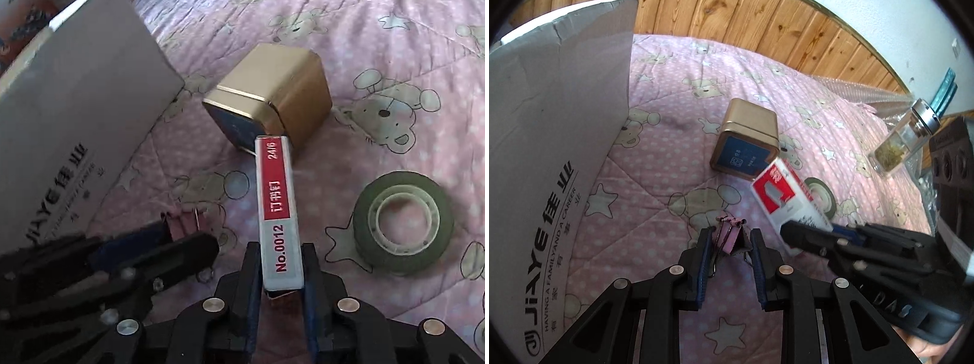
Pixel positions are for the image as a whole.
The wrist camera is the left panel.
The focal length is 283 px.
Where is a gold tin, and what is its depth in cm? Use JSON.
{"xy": [274, 96], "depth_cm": 12.6}
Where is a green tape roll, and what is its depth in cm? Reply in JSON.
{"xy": [403, 222], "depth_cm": 12.2}
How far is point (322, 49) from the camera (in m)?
0.20
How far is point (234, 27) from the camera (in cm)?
26.8
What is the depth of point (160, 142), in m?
0.21
